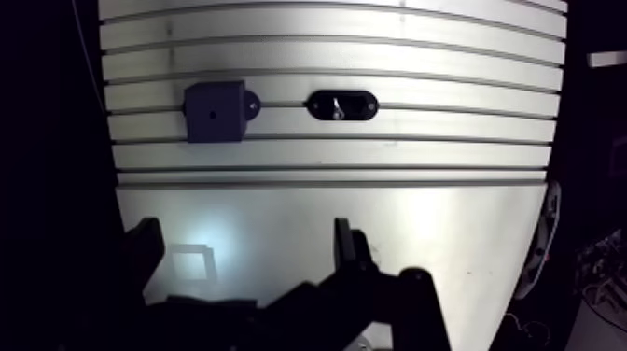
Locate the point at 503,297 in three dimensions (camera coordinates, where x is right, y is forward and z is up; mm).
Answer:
(432, 687, -250)

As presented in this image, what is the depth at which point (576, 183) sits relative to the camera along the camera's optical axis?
1.695m

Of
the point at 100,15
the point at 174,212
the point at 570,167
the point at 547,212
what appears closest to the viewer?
the point at 100,15

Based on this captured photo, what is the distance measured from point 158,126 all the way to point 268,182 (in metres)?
0.199

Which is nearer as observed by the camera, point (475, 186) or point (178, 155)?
point (178, 155)

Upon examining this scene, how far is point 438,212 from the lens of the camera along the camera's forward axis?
1.953 feet

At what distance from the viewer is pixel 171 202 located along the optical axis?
0.562 m

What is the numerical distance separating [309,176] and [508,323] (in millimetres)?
2226

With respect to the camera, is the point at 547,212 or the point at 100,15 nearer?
the point at 100,15

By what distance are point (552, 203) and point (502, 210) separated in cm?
12.8

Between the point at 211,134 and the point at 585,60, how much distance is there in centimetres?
197.8

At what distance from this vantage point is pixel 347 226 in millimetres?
153

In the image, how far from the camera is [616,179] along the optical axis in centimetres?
170.8

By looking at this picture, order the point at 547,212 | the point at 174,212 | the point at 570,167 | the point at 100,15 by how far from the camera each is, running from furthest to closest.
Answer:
the point at 570,167, the point at 547,212, the point at 174,212, the point at 100,15

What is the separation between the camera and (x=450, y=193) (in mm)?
582

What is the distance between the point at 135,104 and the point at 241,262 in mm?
325

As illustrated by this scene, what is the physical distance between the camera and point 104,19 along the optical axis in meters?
0.447

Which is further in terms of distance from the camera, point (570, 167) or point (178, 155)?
point (570, 167)

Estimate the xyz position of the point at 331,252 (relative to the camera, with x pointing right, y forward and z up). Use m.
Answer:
(0.038, 0.614, -0.117)

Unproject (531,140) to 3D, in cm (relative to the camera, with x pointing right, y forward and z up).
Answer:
(40.8, 56.5, 8.3)

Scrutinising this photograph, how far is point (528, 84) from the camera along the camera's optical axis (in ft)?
1.714

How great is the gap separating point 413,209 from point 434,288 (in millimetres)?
499

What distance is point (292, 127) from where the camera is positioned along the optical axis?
53.8cm
